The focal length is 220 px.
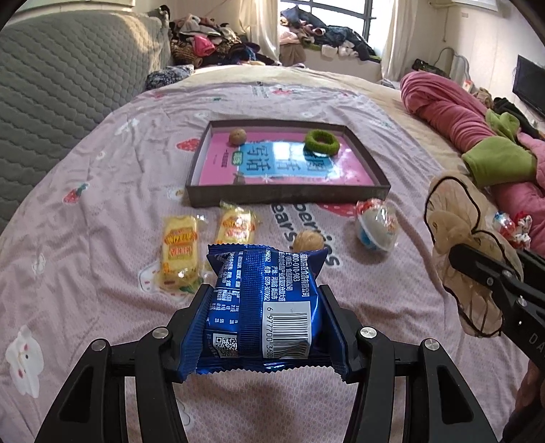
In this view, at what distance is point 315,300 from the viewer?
97 millimetres

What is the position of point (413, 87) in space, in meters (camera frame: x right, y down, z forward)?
(0.615, -0.590, 0.701)

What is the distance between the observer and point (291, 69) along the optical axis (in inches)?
49.30

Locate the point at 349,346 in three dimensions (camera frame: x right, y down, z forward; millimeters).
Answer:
(29, 46, 70)

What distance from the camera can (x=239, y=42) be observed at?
1.558 m

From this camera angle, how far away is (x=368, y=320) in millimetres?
182

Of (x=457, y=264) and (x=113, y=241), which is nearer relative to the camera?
(x=457, y=264)

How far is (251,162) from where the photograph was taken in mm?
376

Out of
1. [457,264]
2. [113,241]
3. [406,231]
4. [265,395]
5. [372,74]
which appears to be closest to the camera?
[457,264]

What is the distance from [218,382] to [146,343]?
0.114 meters

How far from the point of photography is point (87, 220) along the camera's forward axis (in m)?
0.246

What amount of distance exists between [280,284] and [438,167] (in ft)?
1.876

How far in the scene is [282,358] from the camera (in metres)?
0.089

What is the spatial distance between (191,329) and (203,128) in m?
0.485

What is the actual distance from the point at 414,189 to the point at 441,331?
26.8 cm

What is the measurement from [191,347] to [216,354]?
0.021 metres

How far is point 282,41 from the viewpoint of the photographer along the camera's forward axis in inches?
75.42

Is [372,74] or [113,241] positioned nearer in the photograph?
[113,241]

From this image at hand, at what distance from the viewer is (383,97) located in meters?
0.951

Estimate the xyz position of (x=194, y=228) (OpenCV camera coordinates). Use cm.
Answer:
(-8.5, 0.7, 23.4)

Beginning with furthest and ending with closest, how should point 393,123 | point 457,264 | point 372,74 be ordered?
point 372,74
point 393,123
point 457,264

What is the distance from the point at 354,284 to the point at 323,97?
0.688 meters

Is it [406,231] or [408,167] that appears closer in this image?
[406,231]
